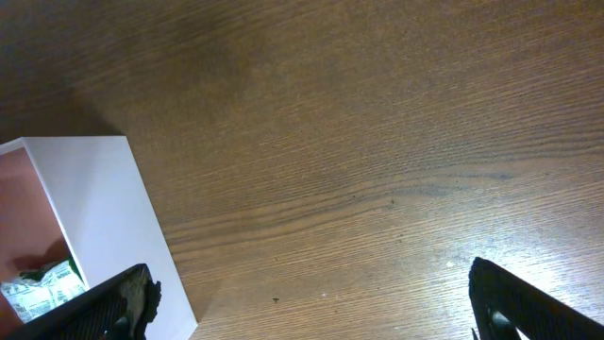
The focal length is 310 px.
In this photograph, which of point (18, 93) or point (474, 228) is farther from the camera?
point (18, 93)

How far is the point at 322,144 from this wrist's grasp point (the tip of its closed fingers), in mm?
171

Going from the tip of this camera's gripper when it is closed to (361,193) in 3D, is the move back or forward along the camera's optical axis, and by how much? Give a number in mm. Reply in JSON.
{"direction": "forward", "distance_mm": 162}

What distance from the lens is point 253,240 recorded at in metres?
0.27

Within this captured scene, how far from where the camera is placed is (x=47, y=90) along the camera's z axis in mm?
278

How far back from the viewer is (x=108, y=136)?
0.25m

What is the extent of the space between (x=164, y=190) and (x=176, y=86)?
93mm

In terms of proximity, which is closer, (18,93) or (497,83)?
(497,83)

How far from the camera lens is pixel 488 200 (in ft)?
0.81

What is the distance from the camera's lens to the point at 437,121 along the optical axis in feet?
0.80

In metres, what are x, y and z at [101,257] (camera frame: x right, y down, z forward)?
(-0.137, 0.061, 0.211)

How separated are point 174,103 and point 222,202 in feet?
0.32

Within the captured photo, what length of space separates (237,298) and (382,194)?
16.3cm

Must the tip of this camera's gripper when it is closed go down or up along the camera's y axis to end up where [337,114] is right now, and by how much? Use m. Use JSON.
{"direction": "up", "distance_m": 0.079}

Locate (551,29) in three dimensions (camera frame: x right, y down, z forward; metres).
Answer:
(0.188, -0.104, 0.226)

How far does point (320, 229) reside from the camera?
10.41 inches

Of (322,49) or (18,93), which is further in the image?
(18,93)

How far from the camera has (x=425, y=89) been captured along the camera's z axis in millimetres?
241

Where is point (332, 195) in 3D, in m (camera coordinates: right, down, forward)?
(0.028, 0.023, 0.260)

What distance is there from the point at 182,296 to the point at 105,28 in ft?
0.82

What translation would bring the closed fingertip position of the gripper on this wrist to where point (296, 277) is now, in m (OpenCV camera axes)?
(-0.002, 0.061, 0.178)

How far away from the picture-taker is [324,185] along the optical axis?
0.26 metres

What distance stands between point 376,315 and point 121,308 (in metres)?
0.24

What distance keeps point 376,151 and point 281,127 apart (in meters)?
0.08

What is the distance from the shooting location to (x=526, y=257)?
0.814ft
